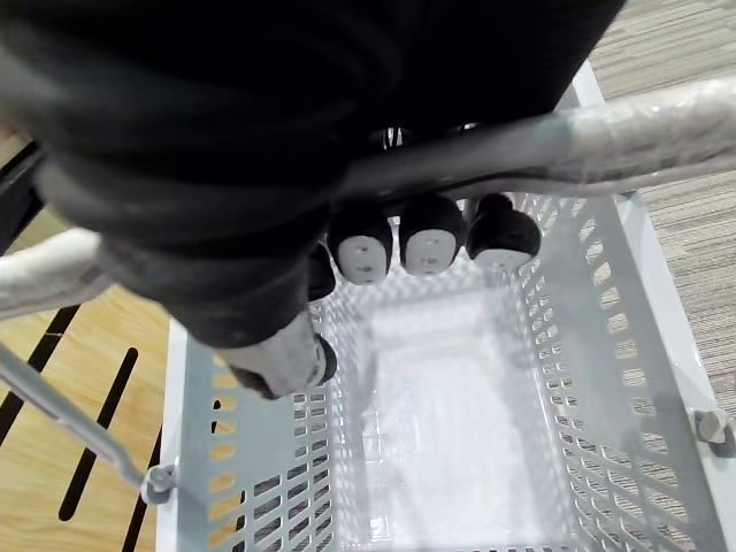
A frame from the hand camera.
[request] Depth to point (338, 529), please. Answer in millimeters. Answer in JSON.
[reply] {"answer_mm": 313}
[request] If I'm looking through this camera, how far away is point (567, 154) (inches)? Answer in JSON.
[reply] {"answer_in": 2.8}
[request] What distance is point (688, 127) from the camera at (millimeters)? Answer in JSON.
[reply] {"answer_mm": 71}
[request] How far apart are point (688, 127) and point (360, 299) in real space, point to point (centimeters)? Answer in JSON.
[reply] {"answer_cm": 33.3}
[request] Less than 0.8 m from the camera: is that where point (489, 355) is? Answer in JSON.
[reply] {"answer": true}
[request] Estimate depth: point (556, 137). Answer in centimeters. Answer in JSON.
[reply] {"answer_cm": 7.1}
